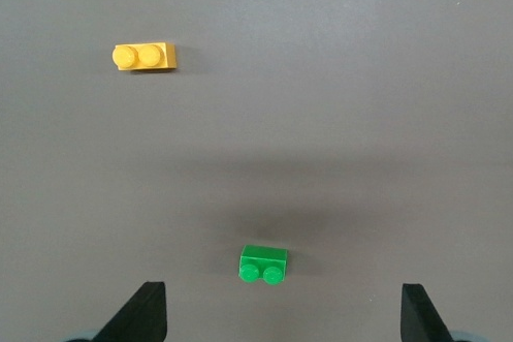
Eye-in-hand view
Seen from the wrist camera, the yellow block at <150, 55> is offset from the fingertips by 0.186 m left.
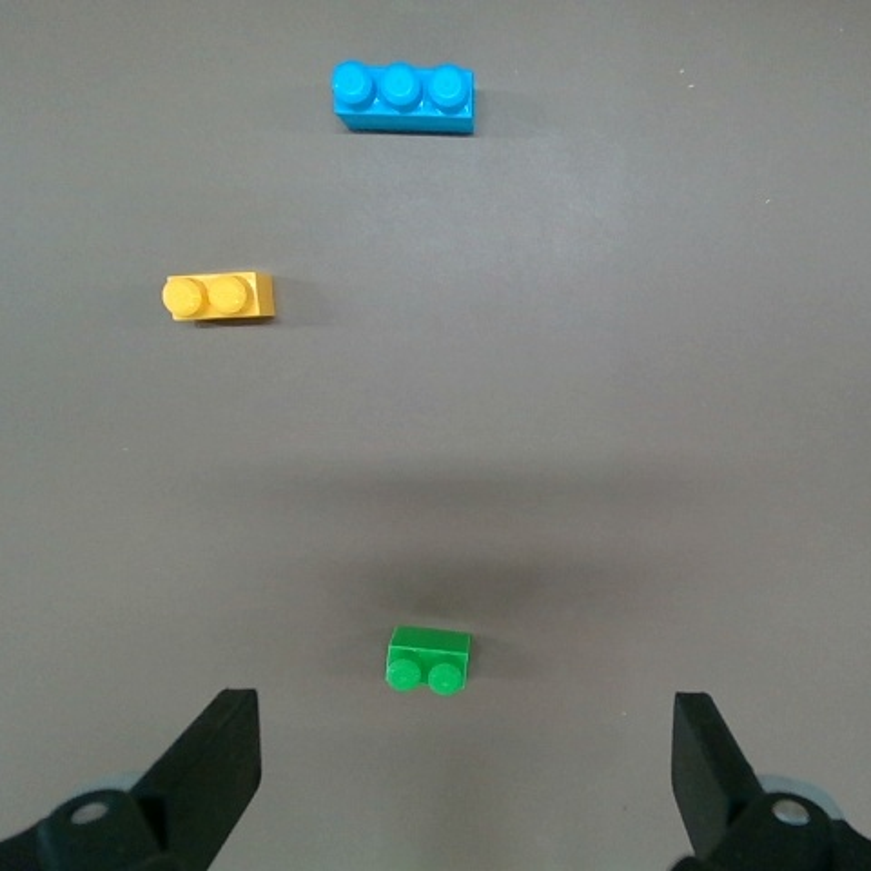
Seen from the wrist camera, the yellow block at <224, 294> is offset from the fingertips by 0.192 m left.
